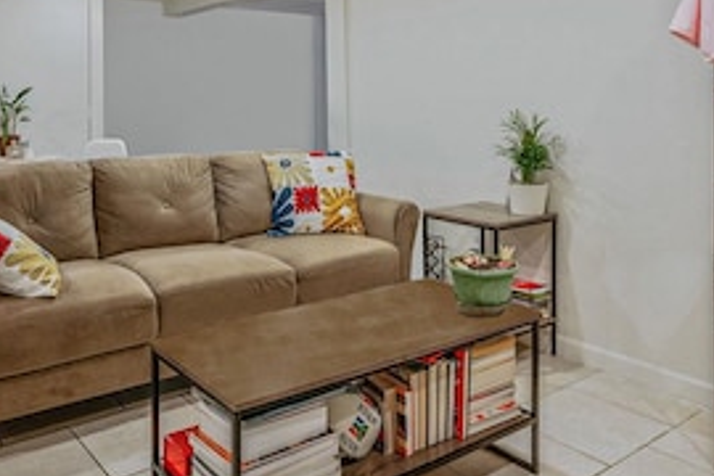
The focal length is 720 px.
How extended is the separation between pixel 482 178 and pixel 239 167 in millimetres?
1361

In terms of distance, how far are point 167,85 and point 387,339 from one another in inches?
212

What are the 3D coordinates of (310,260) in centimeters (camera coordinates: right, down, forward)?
(-23, 8, 351)

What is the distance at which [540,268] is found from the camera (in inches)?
152

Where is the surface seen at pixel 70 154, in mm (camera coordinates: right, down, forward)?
(-2268, -672, 5539)

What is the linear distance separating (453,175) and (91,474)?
8.28 feet

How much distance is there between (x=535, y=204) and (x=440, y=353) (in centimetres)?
156

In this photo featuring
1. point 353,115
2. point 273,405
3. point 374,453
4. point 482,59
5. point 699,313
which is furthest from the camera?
point 353,115

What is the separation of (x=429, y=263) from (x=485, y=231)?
22.1 inches

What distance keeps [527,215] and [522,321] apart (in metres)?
1.23

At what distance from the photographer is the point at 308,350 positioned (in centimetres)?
217

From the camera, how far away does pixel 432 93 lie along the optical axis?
4288 mm

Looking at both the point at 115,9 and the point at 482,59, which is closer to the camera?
the point at 482,59

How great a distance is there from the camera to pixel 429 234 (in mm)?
4247

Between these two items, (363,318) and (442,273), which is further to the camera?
(442,273)

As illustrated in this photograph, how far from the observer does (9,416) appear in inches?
106

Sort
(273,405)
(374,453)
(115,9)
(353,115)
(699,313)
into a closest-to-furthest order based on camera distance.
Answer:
1. (273,405)
2. (374,453)
3. (699,313)
4. (353,115)
5. (115,9)

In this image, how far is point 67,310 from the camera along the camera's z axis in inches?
107

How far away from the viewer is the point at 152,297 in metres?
2.97

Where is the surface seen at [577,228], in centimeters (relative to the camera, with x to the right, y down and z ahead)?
(107, -7, 367)

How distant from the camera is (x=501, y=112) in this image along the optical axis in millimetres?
3913

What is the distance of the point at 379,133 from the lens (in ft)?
15.4
